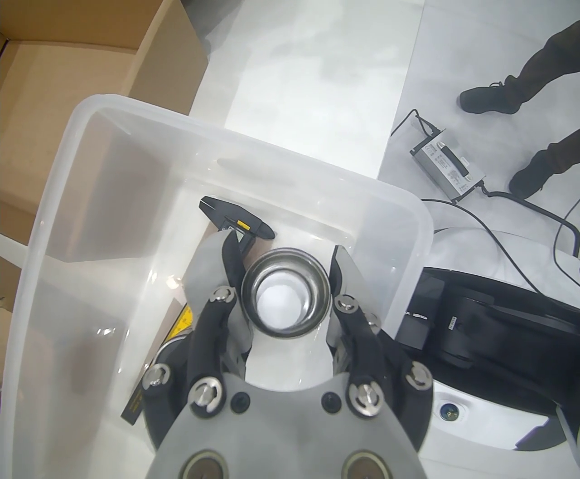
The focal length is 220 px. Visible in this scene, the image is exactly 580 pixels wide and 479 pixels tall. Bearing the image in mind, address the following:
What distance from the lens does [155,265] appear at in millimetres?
206

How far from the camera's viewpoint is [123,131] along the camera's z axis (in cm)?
13.1

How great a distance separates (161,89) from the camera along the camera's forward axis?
0.540 ft

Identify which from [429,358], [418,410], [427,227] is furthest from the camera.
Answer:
[429,358]

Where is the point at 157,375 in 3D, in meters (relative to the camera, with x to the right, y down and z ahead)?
(-0.043, 0.043, 0.070)

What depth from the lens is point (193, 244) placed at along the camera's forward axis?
204mm

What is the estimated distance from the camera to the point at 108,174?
0.141 metres

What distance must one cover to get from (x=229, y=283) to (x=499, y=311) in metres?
0.804

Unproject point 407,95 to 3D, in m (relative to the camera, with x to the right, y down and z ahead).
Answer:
(0.522, -0.653, 0.886)

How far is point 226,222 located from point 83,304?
12.3cm

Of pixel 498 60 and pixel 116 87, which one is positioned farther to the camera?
pixel 498 60

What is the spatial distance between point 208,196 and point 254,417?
0.613ft

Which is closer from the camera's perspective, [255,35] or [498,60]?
[255,35]

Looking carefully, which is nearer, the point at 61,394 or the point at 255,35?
the point at 61,394

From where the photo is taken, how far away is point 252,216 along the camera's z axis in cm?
18.8

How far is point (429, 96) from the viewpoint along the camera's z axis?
34.69 inches

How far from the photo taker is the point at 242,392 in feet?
0.204

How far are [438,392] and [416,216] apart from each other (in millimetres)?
672

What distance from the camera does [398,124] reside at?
2.912ft

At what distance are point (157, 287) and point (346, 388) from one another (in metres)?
0.201

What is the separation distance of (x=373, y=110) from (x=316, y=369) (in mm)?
244

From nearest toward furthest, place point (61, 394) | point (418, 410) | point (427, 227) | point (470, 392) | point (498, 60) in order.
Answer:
point (418, 410) → point (427, 227) → point (61, 394) → point (470, 392) → point (498, 60)

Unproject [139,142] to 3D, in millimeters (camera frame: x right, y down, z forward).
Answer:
(-101, -74, 145)
